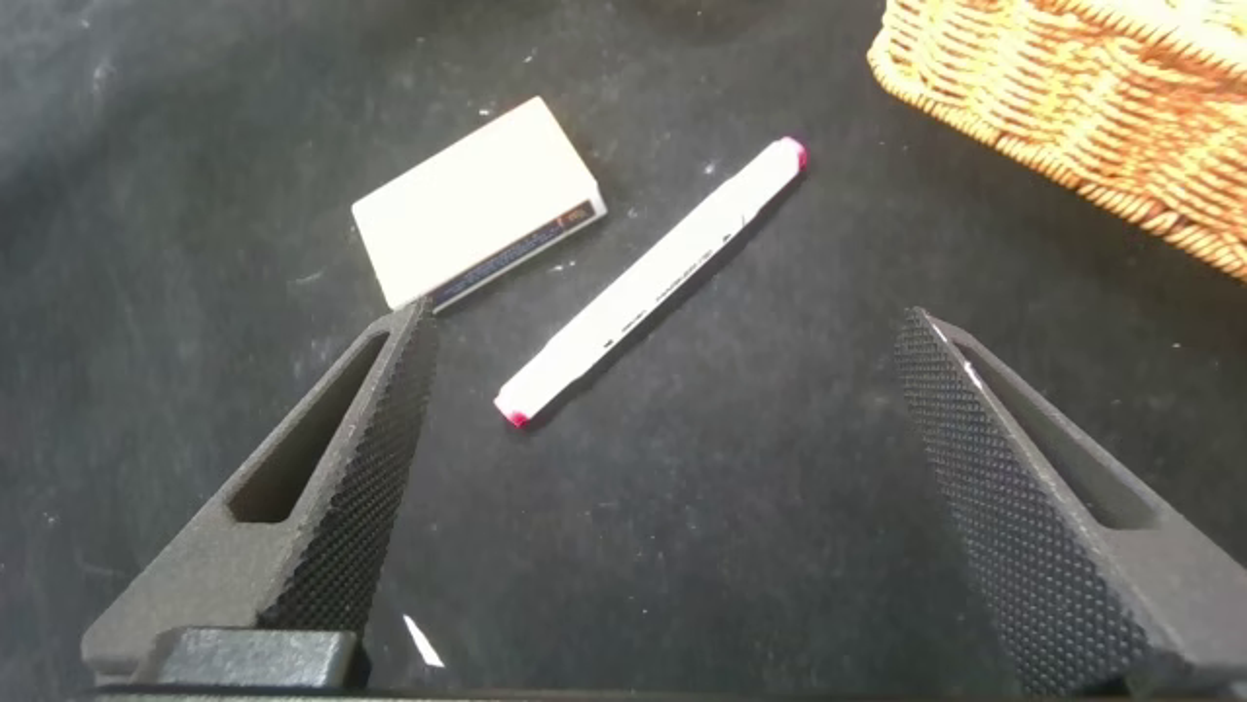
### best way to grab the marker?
Pinch it across the middle of its barrel.

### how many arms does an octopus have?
An octopus has eight arms.

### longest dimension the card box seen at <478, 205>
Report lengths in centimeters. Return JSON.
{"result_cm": 9.4}

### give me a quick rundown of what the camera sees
Two dark gripper fingers with textured inner faces reach in over a dark, slightly scuffed surface. A small white box and a white marker with pinkish-red ends lie ahead of them, and part of a woven basket shows in the top right corner. There's also a small white sliver near the left finger.

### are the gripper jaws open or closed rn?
The jaws are wide open with nothing held between them.

